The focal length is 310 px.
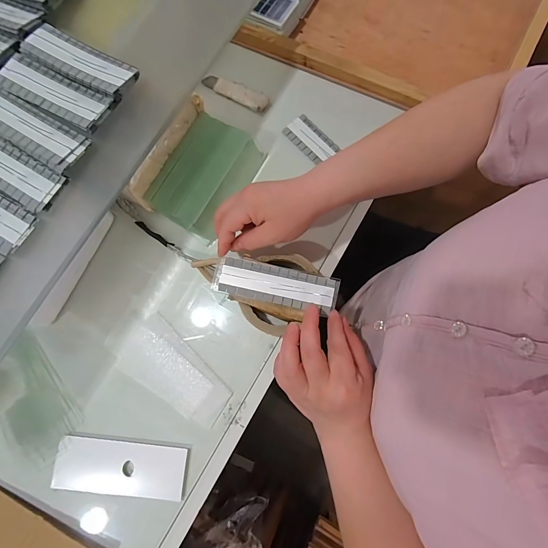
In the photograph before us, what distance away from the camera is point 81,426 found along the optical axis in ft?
1.210

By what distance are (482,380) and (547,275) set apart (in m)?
0.084

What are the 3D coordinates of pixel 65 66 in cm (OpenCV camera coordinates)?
(-21.7, -21.6, 32.7)

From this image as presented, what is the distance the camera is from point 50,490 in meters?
0.351

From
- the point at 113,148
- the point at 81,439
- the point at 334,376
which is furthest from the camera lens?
the point at 81,439

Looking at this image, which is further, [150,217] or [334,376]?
[150,217]

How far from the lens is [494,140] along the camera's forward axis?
11.40 inches

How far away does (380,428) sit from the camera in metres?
0.288

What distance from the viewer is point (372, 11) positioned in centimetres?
46.4

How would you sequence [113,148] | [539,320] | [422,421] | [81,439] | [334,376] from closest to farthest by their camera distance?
[539,320], [422,421], [334,376], [113,148], [81,439]

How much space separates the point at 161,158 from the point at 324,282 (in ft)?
0.810

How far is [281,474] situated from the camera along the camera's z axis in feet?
3.333

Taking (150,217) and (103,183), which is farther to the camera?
(150,217)

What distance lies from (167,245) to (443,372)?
333mm

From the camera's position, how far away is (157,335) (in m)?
0.384

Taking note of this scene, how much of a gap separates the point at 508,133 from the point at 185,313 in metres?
0.379

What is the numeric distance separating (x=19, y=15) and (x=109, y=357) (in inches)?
15.76

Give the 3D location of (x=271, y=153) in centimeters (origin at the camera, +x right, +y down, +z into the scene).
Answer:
(-0.4, -16.5, 43.3)

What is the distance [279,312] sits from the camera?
34.5 cm

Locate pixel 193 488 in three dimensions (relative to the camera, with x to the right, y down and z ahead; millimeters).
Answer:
(-89, 235, 344)

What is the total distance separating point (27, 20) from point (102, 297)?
32.1 centimetres

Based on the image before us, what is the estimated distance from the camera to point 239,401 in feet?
1.204

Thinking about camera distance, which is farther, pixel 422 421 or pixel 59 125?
pixel 59 125
